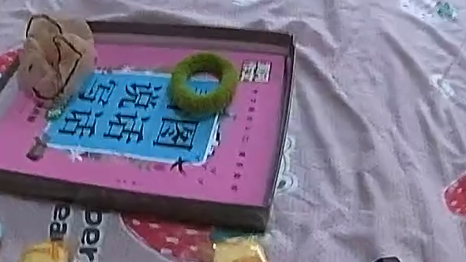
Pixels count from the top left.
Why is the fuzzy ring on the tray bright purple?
The fuzzy ring is actually green, not purple.
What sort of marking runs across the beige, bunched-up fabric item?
It has thin dark lines running across it.
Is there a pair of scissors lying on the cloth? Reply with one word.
No
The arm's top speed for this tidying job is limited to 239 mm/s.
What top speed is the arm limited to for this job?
239 mm/s
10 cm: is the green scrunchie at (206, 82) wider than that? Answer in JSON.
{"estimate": false}
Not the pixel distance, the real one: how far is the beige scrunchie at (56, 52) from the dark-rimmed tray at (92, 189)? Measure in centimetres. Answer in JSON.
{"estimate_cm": 19.1}
